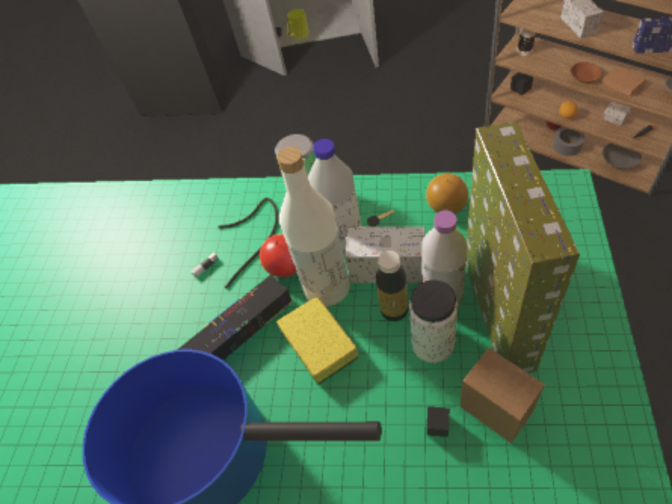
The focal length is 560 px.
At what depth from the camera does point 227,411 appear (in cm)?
82.6

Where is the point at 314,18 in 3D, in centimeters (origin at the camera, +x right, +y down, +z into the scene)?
(-9.7, -112.8, 273.1)

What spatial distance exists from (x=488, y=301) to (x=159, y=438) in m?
0.506

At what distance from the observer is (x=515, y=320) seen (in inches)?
26.08

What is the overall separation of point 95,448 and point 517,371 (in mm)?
539

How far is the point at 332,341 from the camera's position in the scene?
83.3 cm

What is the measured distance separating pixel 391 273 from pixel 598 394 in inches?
13.39

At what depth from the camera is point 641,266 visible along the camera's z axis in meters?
1.698

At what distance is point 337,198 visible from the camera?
850 millimetres

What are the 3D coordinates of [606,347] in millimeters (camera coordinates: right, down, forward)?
(402, 143, 797)

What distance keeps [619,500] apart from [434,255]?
393 millimetres

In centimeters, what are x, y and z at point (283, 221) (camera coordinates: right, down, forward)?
(-7.0, -4.2, 76.8)

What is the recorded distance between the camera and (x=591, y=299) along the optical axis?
33.31 inches

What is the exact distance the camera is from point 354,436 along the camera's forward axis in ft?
2.110

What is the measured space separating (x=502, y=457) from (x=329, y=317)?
1.040ft

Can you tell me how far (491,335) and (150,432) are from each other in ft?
1.675

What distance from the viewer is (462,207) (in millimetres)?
952

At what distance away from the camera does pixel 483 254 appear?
76.7cm
